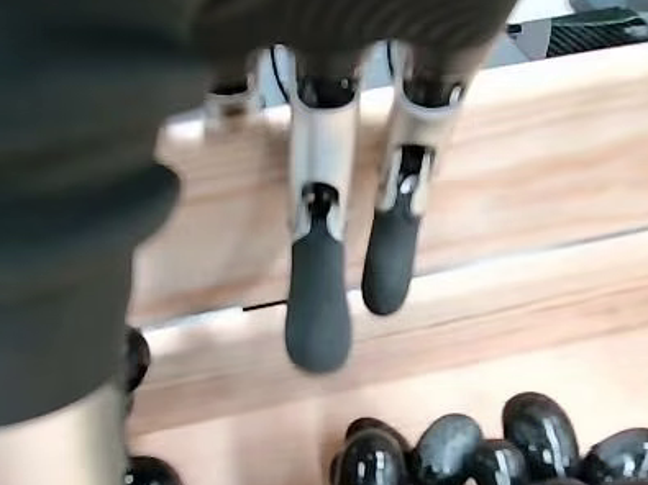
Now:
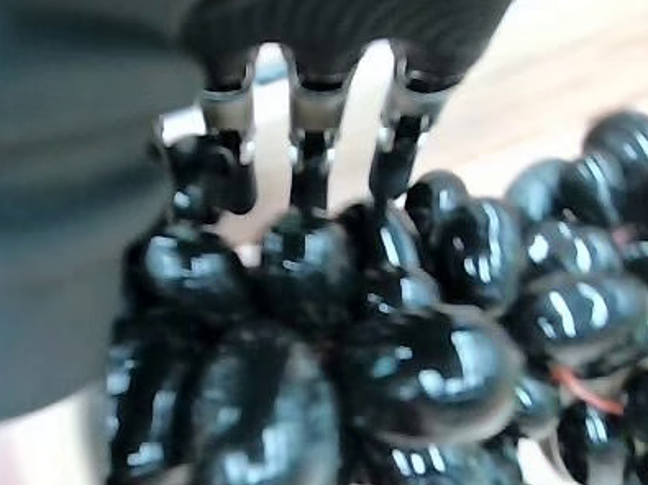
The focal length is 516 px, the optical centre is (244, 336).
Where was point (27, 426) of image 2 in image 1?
on the gripper
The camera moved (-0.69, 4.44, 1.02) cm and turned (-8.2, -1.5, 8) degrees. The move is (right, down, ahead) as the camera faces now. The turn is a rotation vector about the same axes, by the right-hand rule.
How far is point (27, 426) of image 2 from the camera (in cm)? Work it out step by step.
Same point in image 1: it moves with the camera, so can't triangulate
Depth ≈ 6.5 cm
